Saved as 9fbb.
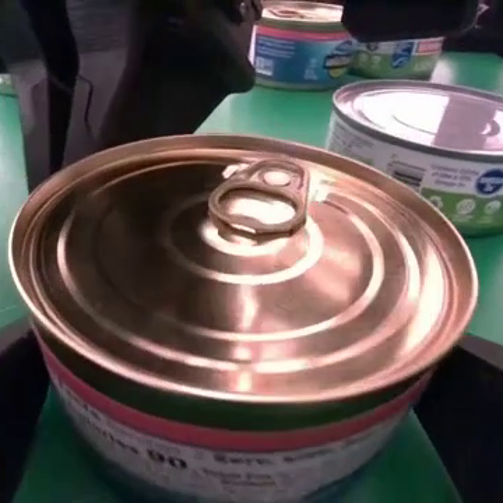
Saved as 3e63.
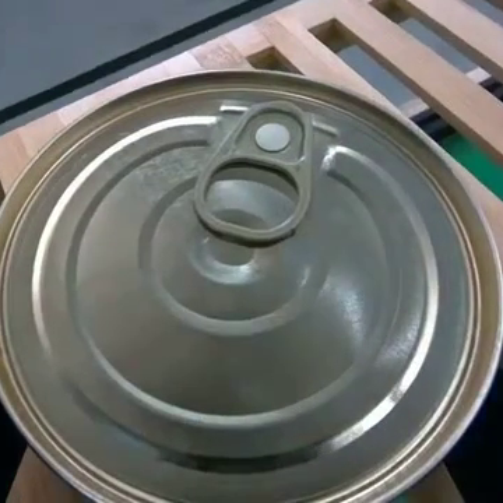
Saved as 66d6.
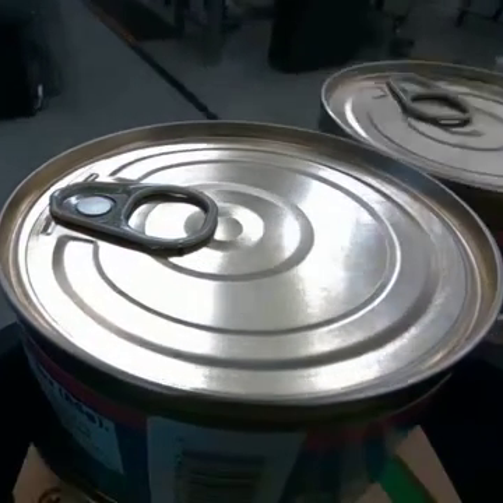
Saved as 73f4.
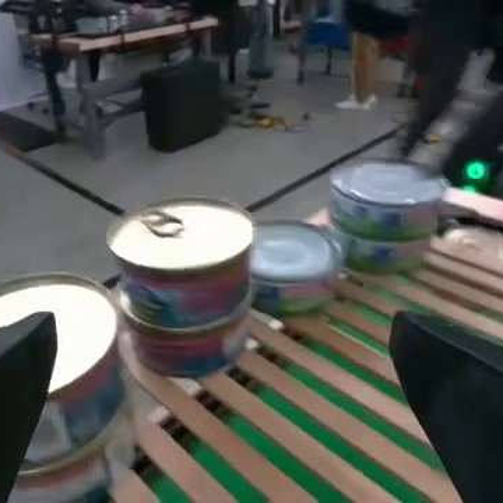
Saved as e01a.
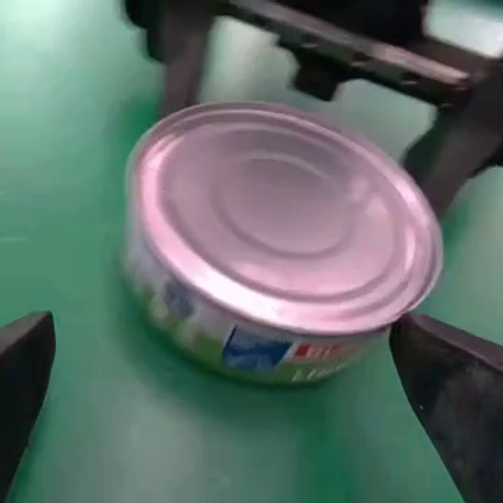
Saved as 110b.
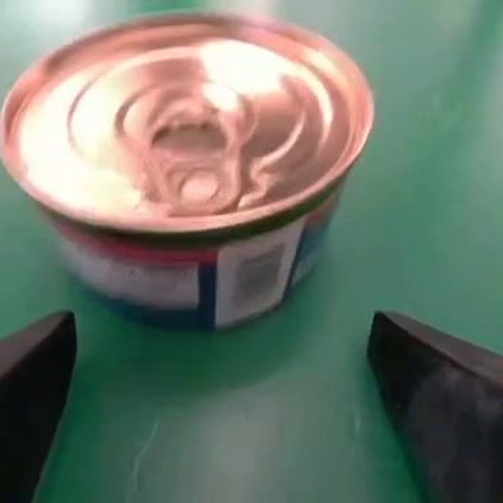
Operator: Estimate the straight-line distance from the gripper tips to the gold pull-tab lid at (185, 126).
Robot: The gold pull-tab lid at (185, 126) is 5.0 cm away.
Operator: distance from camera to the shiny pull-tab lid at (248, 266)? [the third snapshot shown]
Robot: 8.4 cm or so.
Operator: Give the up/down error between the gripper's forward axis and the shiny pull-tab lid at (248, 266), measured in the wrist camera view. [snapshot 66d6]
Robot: Nudge it 2.5 cm up.
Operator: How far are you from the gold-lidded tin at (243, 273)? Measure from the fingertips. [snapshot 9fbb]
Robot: Approximately 3.1 cm.
